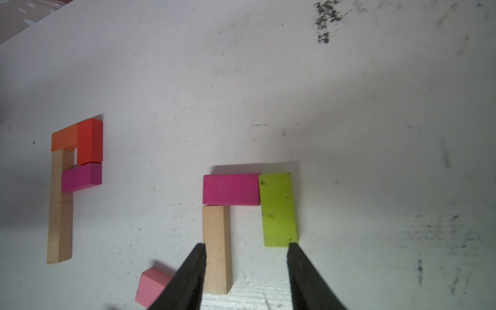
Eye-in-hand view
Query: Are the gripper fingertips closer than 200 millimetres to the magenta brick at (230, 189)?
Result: Yes
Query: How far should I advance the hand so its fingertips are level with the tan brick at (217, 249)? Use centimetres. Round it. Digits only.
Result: 5
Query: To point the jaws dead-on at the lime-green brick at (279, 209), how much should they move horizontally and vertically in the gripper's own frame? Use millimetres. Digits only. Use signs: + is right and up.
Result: (29, -25)
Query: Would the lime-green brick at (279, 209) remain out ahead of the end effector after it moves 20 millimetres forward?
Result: Yes
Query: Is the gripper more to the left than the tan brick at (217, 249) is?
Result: No
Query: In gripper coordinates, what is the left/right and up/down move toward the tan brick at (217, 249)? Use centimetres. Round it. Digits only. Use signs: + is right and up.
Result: (-3, -7)
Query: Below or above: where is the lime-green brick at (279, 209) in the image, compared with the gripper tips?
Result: Above
